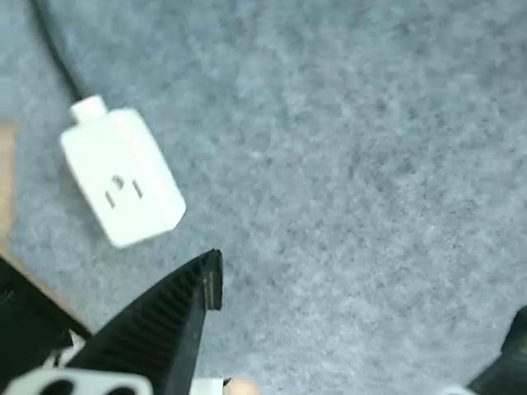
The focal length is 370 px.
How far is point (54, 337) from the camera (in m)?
0.201
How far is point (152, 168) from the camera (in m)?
0.143
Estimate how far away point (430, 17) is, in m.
0.143
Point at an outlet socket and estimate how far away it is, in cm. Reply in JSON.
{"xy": [123, 176], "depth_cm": 14.3}
